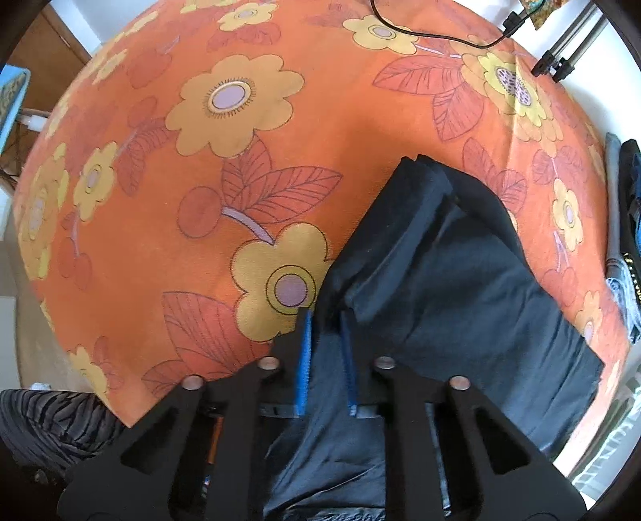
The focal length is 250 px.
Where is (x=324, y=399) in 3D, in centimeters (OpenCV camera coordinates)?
(0.2, 8.2, 12.0)

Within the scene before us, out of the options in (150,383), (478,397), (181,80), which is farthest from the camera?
(181,80)

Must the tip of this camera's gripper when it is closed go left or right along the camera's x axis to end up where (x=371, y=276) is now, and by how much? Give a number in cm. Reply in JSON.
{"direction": "right", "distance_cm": 2.4}

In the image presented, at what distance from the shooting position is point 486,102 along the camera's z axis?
0.152 metres

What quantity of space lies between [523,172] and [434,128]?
0.299ft

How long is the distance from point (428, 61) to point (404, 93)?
61mm

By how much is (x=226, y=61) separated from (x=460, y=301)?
247mm

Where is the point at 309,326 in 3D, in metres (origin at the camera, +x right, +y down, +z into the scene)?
(-0.006, 0.035, 0.113)

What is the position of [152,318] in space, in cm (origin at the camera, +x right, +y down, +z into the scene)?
(-10.7, 4.2, 12.5)

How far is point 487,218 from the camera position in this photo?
0.431 ft

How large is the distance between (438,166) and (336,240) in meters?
0.078

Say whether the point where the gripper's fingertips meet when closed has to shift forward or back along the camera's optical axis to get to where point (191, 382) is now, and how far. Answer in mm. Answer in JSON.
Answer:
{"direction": "back", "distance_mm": 65}

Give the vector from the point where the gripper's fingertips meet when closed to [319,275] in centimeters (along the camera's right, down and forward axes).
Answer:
(-0.2, -2.4, 0.2)

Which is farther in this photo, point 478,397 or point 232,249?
point 232,249

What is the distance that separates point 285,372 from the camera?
76 millimetres

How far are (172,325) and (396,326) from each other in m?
0.131

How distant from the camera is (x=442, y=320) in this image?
0.124 metres

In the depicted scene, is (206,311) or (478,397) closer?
(478,397)

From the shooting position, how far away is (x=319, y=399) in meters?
0.119

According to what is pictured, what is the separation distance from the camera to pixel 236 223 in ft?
0.436

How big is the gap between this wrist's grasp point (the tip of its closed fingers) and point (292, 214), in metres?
0.060

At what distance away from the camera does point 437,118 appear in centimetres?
14.6

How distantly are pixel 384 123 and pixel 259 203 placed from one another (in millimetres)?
96

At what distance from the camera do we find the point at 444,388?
6.6cm

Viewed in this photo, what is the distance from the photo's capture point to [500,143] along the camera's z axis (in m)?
0.148

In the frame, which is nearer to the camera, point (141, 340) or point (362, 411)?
point (362, 411)

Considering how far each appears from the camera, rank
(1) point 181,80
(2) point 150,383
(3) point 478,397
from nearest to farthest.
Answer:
(3) point 478,397
(2) point 150,383
(1) point 181,80
